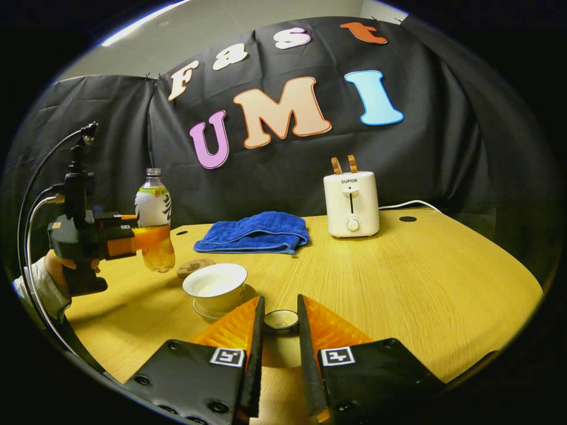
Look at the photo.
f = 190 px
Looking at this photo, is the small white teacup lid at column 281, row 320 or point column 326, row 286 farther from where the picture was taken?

Point column 326, row 286.

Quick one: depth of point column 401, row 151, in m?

0.523 m.

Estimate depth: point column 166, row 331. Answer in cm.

16.7 cm.

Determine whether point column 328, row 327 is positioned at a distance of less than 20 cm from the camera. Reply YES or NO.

YES.

